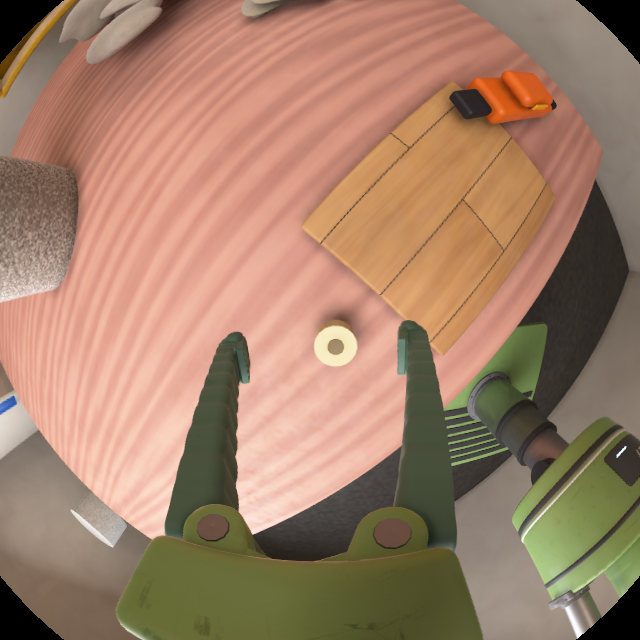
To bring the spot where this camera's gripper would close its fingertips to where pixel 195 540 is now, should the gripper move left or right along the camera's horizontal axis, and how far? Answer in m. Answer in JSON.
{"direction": "left", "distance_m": 0.033}

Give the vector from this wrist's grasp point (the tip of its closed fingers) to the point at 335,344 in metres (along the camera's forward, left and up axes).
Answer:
(0.161, -0.023, -0.014)

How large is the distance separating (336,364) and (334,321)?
73mm

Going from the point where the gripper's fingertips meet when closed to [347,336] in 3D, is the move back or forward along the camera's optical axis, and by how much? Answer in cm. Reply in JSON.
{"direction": "forward", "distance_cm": 15.9}

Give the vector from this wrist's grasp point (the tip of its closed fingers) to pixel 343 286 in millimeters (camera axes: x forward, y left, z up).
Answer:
(187, -38, 82)

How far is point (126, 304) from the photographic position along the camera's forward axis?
1.462ft

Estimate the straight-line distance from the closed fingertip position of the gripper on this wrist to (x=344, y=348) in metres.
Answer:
0.17

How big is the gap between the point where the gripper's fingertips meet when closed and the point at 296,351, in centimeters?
22.5

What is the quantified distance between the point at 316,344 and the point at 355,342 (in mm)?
63

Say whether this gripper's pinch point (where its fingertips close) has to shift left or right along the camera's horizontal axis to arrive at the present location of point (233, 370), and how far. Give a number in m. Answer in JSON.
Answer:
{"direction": "left", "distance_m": 0.063}

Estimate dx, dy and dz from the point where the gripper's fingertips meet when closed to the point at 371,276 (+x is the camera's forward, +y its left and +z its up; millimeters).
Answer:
(163, -82, 96)

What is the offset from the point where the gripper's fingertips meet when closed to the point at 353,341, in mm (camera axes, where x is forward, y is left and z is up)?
(161, -52, -10)

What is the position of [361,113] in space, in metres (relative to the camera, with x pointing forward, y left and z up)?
(0.341, -0.077, 0.383)

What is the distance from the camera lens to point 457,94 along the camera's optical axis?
0.26m

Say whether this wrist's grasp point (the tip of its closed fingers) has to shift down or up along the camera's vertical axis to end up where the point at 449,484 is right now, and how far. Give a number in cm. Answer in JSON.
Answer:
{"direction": "down", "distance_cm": 2.4}

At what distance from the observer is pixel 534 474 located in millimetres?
348

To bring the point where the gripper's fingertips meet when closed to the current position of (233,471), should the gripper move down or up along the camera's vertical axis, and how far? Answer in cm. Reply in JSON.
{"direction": "down", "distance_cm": 4.1}

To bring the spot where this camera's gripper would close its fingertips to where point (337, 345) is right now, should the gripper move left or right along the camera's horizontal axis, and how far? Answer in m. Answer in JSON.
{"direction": "right", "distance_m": 0.026}

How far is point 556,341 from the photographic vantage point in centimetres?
116.0

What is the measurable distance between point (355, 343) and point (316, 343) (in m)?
0.06
